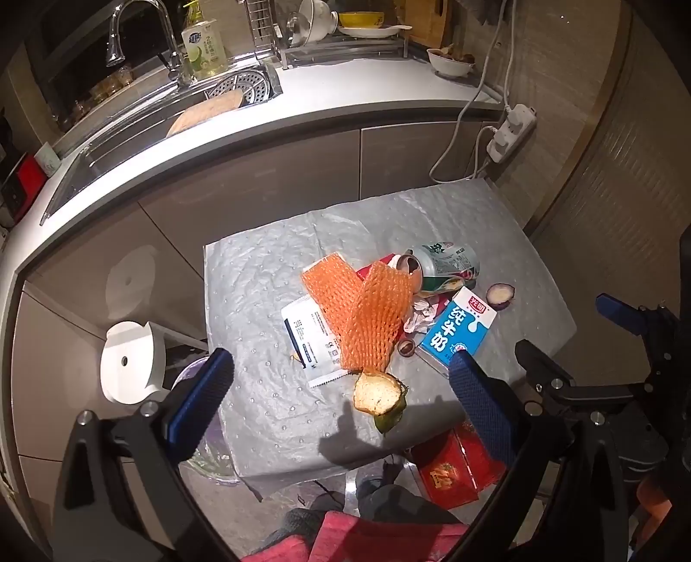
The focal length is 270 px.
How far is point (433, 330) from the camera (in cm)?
31.0
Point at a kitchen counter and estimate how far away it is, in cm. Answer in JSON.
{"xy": [346, 113], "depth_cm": 38.8}
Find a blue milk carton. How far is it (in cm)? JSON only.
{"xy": [458, 329], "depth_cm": 30.9}
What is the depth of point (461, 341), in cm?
30.1
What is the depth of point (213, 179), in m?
0.423
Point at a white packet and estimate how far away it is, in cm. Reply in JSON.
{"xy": [307, 342], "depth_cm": 32.5}
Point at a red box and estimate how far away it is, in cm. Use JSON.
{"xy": [454, 471], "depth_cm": 62.1}
